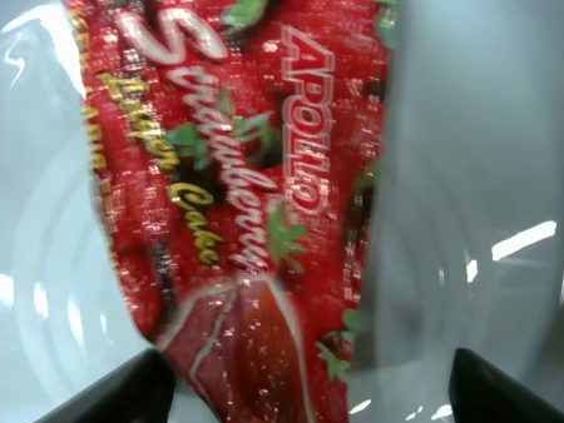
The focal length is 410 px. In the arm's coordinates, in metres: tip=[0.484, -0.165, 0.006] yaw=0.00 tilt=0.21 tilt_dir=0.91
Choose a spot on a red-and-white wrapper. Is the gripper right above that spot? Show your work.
Red-and-white wrapper: at (243, 225)
Spot straight below the gripper: (307, 370)
Offset right in the image ≈ -0.013 m
Offset up in the image ≈ 0.038 m
Image right, in the arm's axes = (cos(yaw), sin(yaw)) = (cos(0.00), sin(0.00)) = (1.000, 0.000)
Image up, in the arm's axes = (-sin(yaw), cos(yaw)) = (0.000, 1.000)
Move = offset right × image right + offset up × image up = -0.013 × (1.000, 0.000) + 0.038 × (0.000, 1.000) = (-0.013, 0.038) m
Goal = tip + move = (0.484, -0.165) + (-0.013, 0.038) = (0.471, -0.127) m
Distance to move = √((-0.013)² + 0.038²) = 0.040 m
Lined up (within 0.02 m)? 0.040 ≥ 0.02, so no
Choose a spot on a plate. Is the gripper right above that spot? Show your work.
Plate: at (537, 188)
Spot straight below the gripper: (307, 370)
Offset right in the image ≈ 0.054 m
Offset up in the image ≈ 0.041 m
Image right, in the arm's axes = (cos(yaw), sin(yaw)) = (cos(0.00), sin(0.00)) = (1.000, 0.000)
Image up, in the arm's axes = (-sin(yaw), cos(yaw)) = (0.000, 1.000)
Move = offset right × image right + offset up × image up = 0.054 × (1.000, 0.000) + 0.041 × (0.000, 1.000) = (0.054, 0.041) m
Goal = tip + move = (0.484, -0.165) + (0.054, 0.041) = (0.538, -0.124) m
Distance to move = √(0.054² + 0.041²) = 0.068 m
Lined up (within 0.02 m)? 0.068 ≥ 0.02, so no
